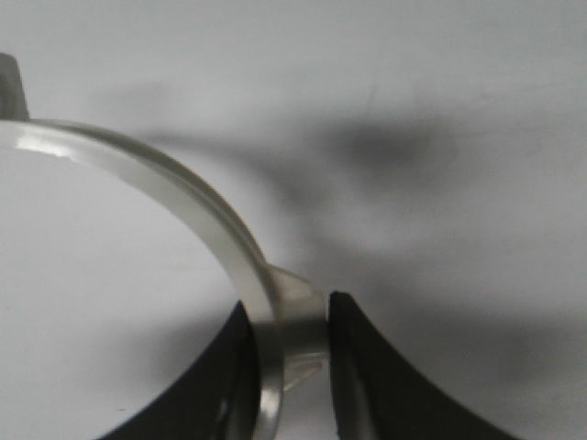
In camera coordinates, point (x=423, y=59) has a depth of 6.1 in.
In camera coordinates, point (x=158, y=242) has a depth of 6.2 in.
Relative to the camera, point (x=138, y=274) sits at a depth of 6.2 in.
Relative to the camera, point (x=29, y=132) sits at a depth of 3.5 in.
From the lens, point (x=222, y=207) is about 4.0 in away.
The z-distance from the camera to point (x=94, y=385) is 6.3 in.
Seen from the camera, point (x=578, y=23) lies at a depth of 6.1 in.
